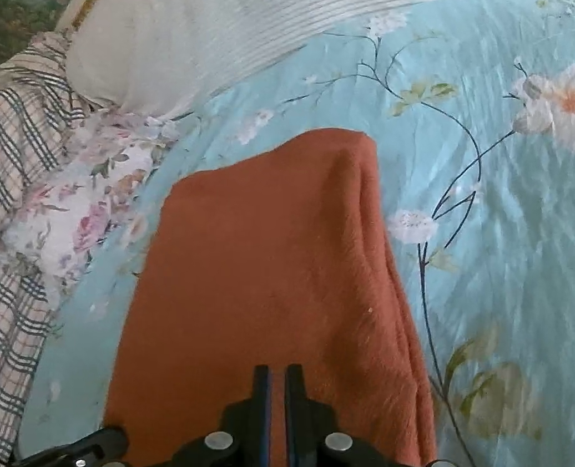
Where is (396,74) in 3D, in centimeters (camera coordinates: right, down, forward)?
(11.5, -17.3, 32.6)

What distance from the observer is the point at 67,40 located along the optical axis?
662mm

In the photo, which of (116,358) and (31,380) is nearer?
(116,358)

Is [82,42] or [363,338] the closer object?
[363,338]

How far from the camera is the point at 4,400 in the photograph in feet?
1.199

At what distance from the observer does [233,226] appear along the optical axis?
259 millimetres

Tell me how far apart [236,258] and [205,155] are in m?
0.296

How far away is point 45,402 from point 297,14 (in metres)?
0.674

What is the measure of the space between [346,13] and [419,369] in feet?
1.583

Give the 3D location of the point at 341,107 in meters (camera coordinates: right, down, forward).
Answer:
(0.058, -0.137, 0.349)

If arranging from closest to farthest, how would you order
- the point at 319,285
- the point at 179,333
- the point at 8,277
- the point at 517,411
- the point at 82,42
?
the point at 517,411
the point at 319,285
the point at 179,333
the point at 8,277
the point at 82,42

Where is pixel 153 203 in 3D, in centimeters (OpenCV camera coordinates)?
(-21.0, -5.2, 51.3)

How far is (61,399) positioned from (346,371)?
39.3 cm

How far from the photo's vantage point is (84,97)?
0.682m

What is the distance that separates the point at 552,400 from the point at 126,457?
246 millimetres

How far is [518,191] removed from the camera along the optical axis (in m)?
0.180

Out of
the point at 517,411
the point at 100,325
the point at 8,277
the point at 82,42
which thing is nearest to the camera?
the point at 517,411

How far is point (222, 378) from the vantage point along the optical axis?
0.170 meters

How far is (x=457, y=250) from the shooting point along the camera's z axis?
18.1 cm

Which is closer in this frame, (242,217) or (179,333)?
(179,333)

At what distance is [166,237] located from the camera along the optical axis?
0.311 m

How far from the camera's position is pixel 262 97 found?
47.4cm

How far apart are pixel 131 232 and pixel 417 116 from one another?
0.447m
